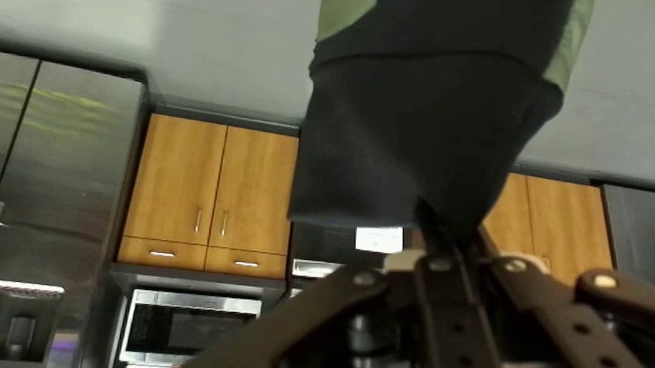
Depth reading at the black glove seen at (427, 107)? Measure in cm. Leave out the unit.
16
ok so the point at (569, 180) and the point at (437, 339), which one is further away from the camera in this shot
point at (569, 180)
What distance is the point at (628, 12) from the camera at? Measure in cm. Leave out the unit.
184
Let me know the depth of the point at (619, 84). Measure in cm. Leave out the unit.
224
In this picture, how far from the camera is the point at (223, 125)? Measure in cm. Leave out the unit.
261
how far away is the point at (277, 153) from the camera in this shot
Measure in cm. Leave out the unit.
261
